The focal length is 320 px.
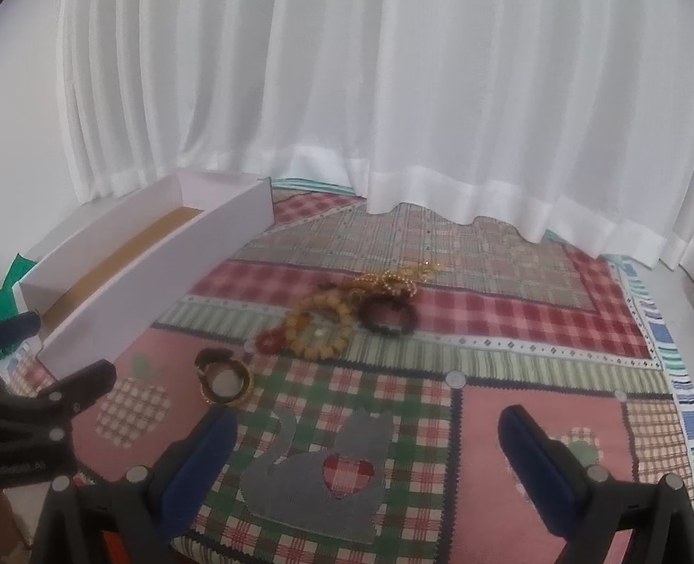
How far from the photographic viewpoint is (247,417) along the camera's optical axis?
29.9 cm

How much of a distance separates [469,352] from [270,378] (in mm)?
239

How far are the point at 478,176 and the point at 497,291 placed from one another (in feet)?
0.78

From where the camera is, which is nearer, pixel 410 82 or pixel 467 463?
pixel 467 463

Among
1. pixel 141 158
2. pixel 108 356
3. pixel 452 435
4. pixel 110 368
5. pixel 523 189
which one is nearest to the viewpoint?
pixel 110 368

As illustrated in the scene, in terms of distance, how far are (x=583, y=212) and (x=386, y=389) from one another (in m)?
0.55

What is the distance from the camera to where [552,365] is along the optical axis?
0.34 meters

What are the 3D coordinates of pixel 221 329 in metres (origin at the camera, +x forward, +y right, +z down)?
(0.396, -0.168, 0.060)

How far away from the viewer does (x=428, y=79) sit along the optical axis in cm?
49.7

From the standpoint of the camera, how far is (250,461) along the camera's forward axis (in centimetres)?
25.8

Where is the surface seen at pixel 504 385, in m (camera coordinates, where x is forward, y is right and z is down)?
(0.319, 0.181, 0.117)

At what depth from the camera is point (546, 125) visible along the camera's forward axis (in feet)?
1.49

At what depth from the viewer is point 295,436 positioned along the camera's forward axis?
0.931 ft

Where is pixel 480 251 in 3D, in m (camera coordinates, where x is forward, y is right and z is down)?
(0.530, 0.236, -0.058)

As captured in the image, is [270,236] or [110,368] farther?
[270,236]

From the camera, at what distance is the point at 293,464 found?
259 millimetres

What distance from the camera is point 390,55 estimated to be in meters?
0.45

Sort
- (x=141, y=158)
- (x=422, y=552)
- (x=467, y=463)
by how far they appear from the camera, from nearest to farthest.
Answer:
(x=422, y=552) < (x=467, y=463) < (x=141, y=158)

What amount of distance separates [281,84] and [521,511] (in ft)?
2.70

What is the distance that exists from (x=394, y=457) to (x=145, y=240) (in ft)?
2.10

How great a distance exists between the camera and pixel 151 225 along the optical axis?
637 mm

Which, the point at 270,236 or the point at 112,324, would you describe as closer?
the point at 112,324

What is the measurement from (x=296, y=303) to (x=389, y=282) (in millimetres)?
136
